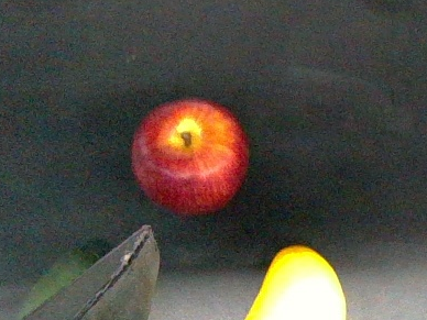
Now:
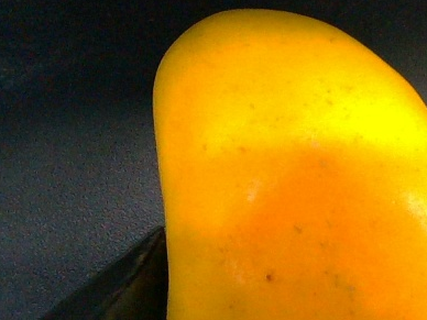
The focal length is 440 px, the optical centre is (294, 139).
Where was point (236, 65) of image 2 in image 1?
[289, 261]
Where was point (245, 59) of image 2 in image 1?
[291, 259]
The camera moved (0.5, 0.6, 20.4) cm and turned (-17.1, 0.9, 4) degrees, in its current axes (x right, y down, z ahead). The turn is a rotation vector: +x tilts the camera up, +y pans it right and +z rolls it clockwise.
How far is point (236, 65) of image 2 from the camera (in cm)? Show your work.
In image 1: (289, 261)
Lens distortion: small
With the camera's turn undone = (289, 261) rotated by (17.1, -0.9, -4) degrees = (286, 127)
Parallax in y = 127 - 65 = 62 px
Pixels from centre = 127 - 139 = -12 px
Depth = (focal length * move down - pixels from centre * move ahead) / parallax = (440 * 0.6 - (-12) * 20.4) / 62 = (264 - (-244.8)) / 62 = 508.8 / 62 = 8.2 cm
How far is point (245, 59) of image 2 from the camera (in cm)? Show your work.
In image 1: (291, 259)
Lens distortion: small
With the camera's turn undone = (291, 259) rotated by (17.1, -0.9, -4) degrees = (288, 125)
Parallax in y = 125 - 59 = 66 px
Pixels from centre = 125 - 139 = -14 px
Depth = (focal length * move down - pixels from centre * move ahead) / parallax = (440 * 0.6 - (-14) * 20.4) / 66 = (264 - (-285.6)) / 66 = 549.6 / 66 = 8.3 cm
